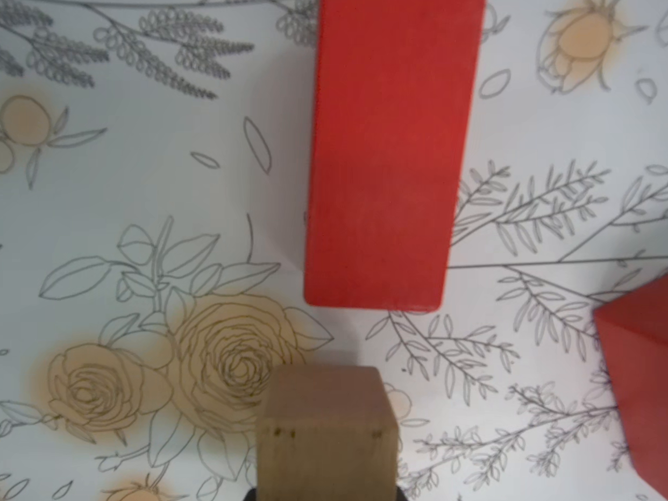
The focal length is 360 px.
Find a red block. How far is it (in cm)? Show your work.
Position in the image: (400, 28)
Edge pixels: (313, 136), (463, 145)
Span in pixels = √((463 - 313)² + (145 - 136)²) = 150 px
Actual span ≈ 2.7 cm
Distance = focal length × actual span / span in pixels = 360 × 2.7 / 150 = 6.5 cm
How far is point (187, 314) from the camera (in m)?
0.10
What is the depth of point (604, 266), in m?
0.10
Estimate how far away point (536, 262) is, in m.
0.10
